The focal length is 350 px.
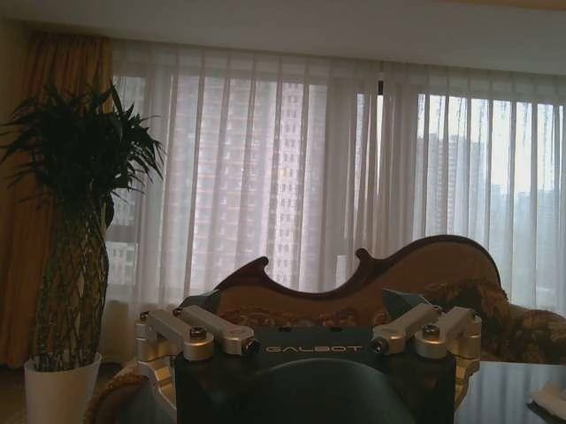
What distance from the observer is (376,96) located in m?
2.65

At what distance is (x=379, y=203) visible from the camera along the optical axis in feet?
8.55

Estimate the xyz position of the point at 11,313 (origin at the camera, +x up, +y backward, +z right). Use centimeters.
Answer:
(-64.9, -228.2, -181.0)

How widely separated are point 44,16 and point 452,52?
2608mm

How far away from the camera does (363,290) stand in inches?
76.24

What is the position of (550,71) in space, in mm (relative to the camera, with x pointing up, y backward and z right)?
(1028, -2485, 1898)

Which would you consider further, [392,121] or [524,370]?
[392,121]

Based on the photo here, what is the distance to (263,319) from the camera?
5.477 ft

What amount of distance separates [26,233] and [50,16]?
1397mm

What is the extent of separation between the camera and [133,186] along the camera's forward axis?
2.46 metres

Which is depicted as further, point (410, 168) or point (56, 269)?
point (410, 168)

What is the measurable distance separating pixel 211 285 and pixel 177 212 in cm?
58.5

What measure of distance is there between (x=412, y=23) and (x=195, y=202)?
70.42 inches

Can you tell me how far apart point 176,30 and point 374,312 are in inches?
82.64

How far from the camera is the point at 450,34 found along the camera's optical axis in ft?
6.74

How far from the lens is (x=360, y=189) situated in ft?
8.54

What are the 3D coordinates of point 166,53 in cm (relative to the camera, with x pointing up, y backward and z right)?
(120.4, -257.1, -88.1)

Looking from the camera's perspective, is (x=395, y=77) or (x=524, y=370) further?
(x=395, y=77)

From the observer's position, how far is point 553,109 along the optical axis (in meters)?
2.73

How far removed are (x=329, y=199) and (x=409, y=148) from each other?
73.6cm

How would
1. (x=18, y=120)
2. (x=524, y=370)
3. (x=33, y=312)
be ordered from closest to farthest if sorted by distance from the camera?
(x=524, y=370) → (x=18, y=120) → (x=33, y=312)

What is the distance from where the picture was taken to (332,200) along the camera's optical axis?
8.474 ft

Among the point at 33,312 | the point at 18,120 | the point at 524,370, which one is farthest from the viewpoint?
the point at 33,312
